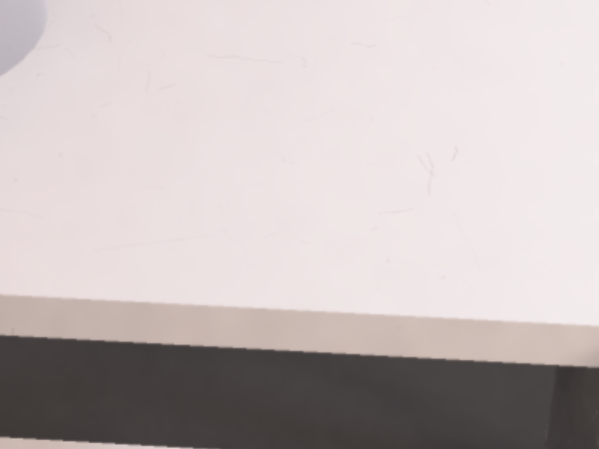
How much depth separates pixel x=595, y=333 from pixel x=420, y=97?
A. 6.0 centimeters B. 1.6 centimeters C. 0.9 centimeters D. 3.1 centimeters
A. 6.0 centimeters
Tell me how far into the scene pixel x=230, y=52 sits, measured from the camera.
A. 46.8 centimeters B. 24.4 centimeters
A. 46.8 centimeters
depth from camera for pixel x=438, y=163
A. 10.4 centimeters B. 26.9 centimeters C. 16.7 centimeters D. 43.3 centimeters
D. 43.3 centimeters
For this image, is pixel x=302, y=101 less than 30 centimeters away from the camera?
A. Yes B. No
B. No
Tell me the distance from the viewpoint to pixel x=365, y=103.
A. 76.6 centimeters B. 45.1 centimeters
B. 45.1 centimeters
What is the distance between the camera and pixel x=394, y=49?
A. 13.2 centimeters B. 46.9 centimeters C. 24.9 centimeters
B. 46.9 centimeters
